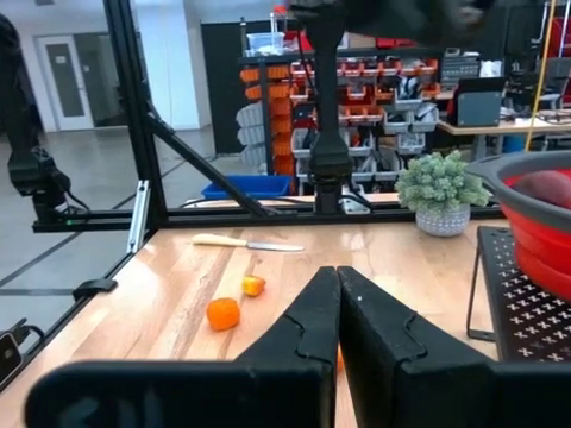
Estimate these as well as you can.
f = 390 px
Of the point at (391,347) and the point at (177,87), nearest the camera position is the point at (391,347).
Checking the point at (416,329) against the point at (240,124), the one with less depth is the point at (416,329).
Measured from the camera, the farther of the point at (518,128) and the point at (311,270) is the point at (518,128).
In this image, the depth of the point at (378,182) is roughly 2.37 m.
